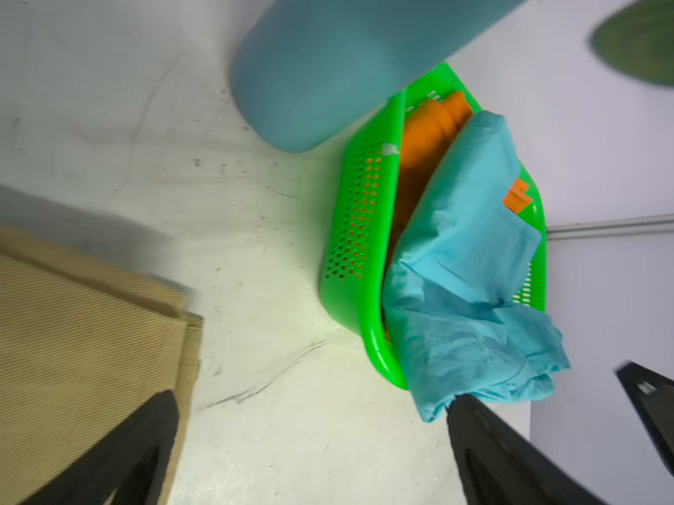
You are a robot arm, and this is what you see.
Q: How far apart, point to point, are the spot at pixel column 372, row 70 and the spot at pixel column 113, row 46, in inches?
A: 6.6 inches.
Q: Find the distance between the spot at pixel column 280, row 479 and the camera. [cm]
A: 24.0 centimeters.
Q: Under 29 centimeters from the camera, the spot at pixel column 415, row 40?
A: Yes.
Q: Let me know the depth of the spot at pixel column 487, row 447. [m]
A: 0.084 meters.
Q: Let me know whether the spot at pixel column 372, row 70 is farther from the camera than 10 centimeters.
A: Yes.
